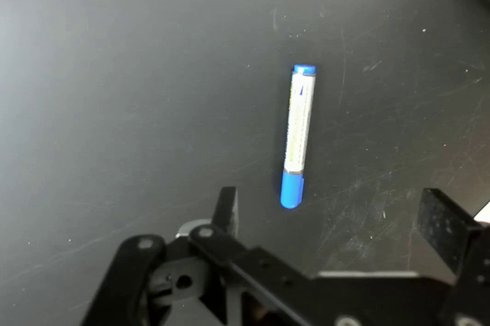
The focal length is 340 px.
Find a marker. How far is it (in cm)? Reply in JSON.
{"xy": [303, 75], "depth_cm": 27.8}
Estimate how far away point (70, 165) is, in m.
0.28
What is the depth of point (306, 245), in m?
0.37
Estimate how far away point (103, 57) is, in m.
0.25
